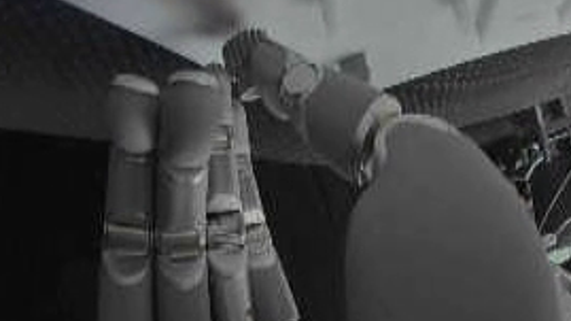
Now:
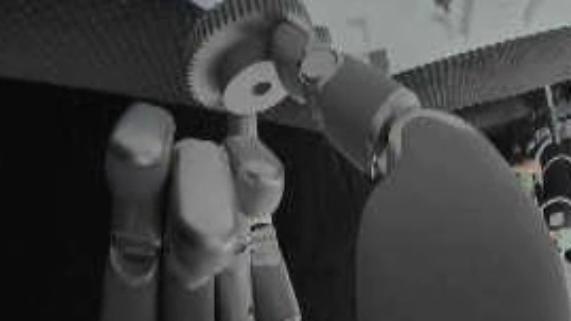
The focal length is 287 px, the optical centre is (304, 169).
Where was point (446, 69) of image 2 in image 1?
[441, 84]
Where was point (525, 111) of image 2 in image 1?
[513, 130]
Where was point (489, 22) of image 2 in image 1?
[517, 10]
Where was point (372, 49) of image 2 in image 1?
[345, 52]
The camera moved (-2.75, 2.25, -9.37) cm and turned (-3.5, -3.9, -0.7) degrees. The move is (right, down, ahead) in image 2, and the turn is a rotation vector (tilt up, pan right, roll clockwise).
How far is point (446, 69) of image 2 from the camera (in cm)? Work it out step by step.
In image 1: (441, 84)
Lens distortion: too large to triangulate
Depth by eye ~ 35.8 cm
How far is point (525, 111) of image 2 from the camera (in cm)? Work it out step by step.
In image 1: (513, 130)
Lens distortion: too large to triangulate
Depth by eye ~ 115.4 cm
